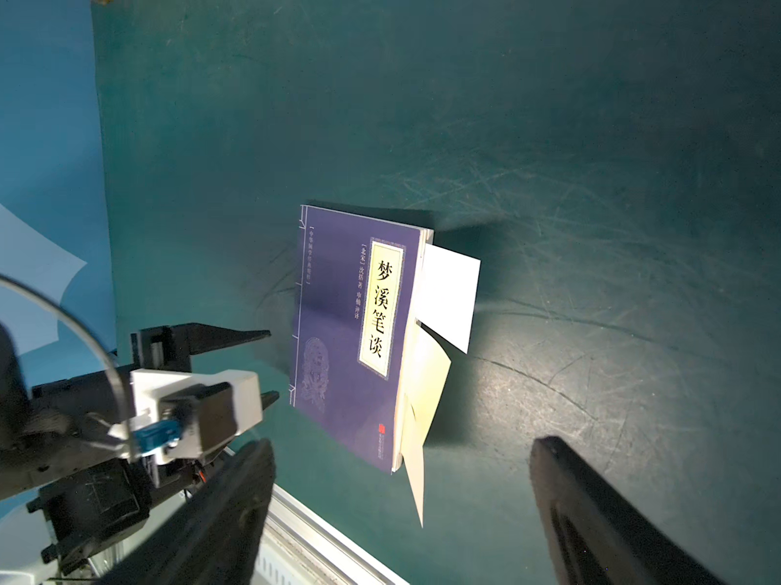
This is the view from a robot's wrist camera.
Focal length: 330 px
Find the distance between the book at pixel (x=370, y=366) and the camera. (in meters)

0.260

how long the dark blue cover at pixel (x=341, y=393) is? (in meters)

0.182

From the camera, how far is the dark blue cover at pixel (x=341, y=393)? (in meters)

0.281

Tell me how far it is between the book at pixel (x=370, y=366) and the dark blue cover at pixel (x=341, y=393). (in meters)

0.043

